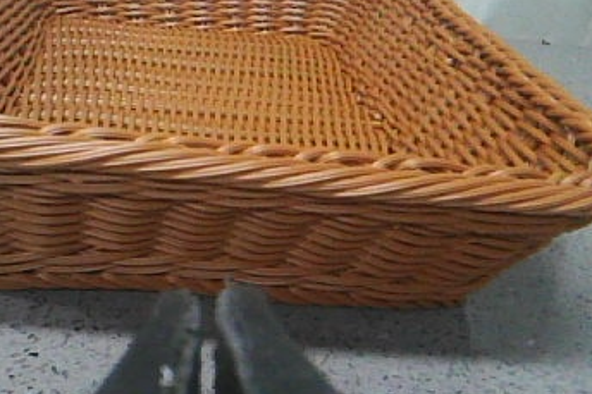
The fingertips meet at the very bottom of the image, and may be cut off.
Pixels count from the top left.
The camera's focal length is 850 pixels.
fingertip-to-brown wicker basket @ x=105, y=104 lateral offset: Left: 4.2 cm
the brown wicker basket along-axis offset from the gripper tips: 27.3 cm
